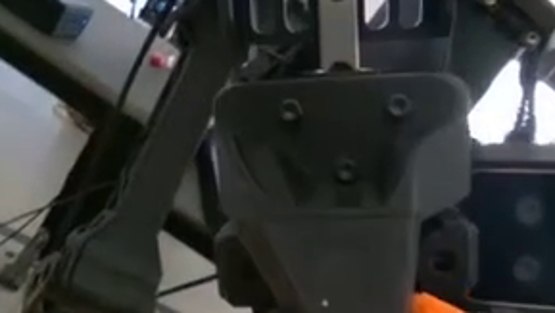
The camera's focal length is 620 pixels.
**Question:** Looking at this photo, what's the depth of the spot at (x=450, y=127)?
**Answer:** Looks like 5.5 inches.

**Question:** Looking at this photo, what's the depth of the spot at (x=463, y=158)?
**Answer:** Looks like 5.6 inches.

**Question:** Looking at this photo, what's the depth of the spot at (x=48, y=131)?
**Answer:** Looks like 131.9 inches.

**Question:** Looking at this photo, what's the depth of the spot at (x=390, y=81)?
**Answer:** Looks like 5.6 inches.

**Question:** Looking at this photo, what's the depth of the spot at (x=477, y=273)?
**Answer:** Looks like 7.2 inches.

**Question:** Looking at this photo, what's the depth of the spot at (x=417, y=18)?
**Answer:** Looks like 6.4 inches.

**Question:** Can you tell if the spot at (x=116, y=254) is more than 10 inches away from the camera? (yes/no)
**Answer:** yes

